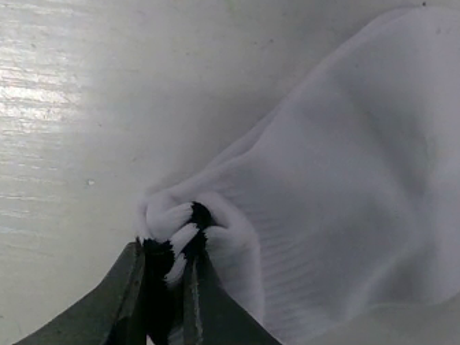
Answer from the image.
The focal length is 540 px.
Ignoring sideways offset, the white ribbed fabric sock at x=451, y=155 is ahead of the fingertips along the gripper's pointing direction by 27 mm.
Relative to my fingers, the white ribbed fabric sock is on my right.
